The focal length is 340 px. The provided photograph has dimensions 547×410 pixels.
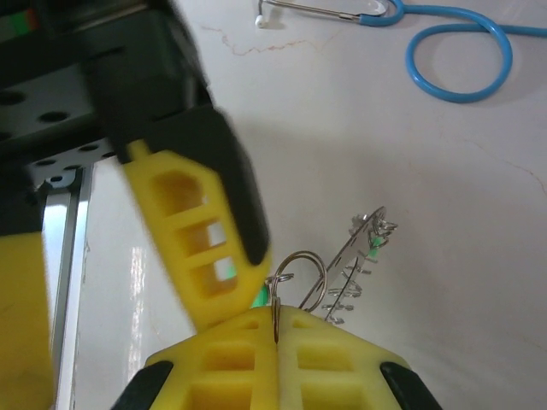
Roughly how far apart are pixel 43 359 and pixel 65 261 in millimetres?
198

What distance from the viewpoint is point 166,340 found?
25.1 centimetres

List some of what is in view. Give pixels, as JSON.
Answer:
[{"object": "keyring", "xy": [323, 289]}]

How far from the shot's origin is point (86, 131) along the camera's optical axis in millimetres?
104

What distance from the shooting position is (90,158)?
0.400ft

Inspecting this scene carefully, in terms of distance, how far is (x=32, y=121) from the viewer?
8.5 centimetres

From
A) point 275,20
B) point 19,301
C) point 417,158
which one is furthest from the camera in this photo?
point 275,20

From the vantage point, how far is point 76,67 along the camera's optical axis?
71mm

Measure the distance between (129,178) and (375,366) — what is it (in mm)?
63

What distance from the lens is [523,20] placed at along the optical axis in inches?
15.89

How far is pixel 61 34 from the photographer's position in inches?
2.78

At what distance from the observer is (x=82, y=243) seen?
285mm

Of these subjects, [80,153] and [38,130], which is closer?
[38,130]

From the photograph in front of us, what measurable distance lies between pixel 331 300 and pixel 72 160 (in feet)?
0.679

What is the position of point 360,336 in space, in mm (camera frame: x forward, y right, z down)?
(252, 67, 99)

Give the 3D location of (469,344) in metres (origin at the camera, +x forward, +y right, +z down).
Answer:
(0.248, 0.148, 0.104)

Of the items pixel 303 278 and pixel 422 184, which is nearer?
pixel 303 278

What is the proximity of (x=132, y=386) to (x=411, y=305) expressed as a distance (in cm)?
24.8
